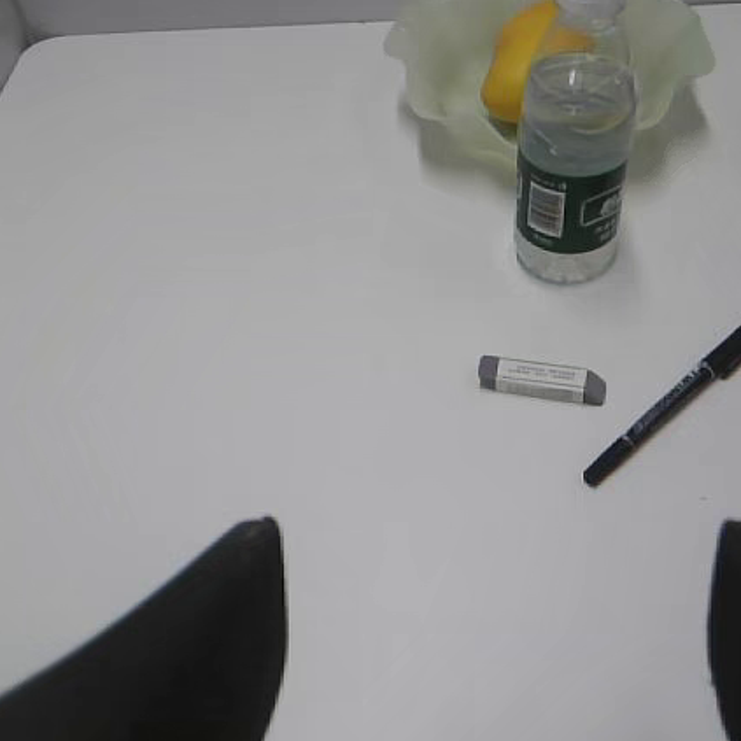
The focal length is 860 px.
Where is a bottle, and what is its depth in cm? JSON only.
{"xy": [582, 100], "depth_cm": 40.8}
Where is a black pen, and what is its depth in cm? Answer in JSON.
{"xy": [717, 365], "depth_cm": 44.2}
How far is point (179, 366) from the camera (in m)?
0.458
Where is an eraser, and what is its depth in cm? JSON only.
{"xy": [566, 382], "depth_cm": 43.4}
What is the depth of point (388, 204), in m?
0.542
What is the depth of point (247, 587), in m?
0.103
